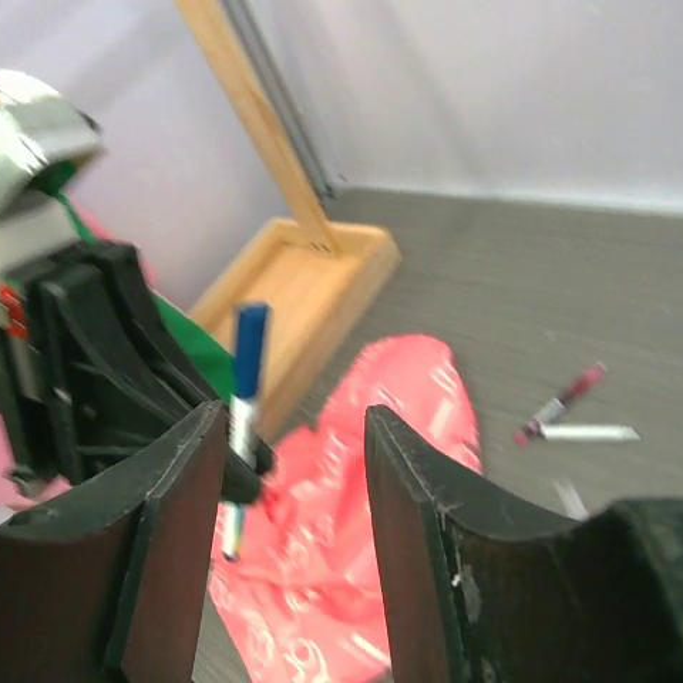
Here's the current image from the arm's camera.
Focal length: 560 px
[request] Tell me the sideways distance I'd have to cover to line up with the pen at pixel (249, 316). Use centimetres. Use signs: + is left.
[reply] +1.7
[request] Is the pink cloth at pixel (298, 601) inside 60 cm of the manipulator's finger tips?
[reply] Yes
[request] Determine the axial distance between the fingertips and the pen at pixel (249, 316). Use centimetres.
[reply] 5.9
